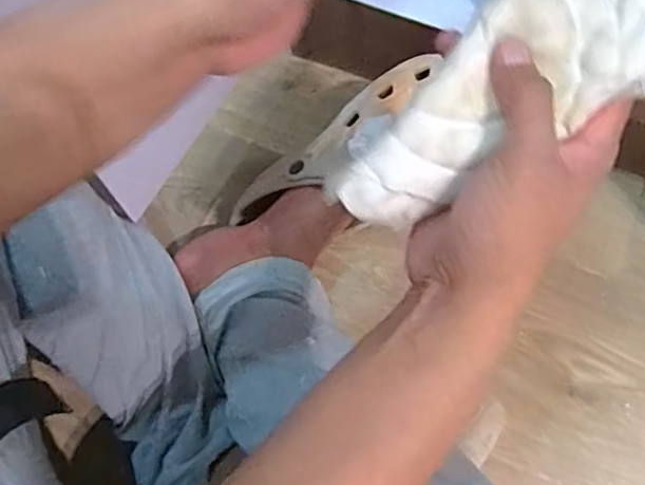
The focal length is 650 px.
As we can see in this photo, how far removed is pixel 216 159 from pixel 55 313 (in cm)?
26.4

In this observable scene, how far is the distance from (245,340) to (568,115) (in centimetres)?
33.1

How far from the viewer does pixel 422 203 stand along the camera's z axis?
0.31 meters

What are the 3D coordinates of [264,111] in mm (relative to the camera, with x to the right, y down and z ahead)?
(-66, -150, 735)

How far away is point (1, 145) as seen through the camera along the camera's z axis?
0.25m

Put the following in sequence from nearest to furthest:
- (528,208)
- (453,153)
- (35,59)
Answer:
(35,59), (528,208), (453,153)

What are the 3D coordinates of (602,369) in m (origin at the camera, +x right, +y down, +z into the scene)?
(0.265, 0.119, 0.618)

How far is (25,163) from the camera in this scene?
0.835 ft

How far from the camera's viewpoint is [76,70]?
0.752 ft

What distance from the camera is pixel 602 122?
300mm

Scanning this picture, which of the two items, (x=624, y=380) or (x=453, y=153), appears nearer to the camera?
(x=453, y=153)

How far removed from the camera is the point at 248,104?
0.73m

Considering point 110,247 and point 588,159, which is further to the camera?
point 110,247

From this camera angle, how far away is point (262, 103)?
2.417 ft

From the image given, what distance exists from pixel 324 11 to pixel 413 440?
555 mm

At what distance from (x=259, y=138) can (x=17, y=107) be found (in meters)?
0.50

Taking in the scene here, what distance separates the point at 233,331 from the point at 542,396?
28.9 centimetres

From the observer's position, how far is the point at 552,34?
11.07 inches

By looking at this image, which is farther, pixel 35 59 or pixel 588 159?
pixel 588 159

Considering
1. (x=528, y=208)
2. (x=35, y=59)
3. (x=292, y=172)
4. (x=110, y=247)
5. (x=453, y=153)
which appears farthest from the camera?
(x=292, y=172)

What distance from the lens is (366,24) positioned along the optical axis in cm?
73.0

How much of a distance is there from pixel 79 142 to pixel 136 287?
11.58 inches

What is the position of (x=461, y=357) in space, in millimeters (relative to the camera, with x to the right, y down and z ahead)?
(61, 50, 288)
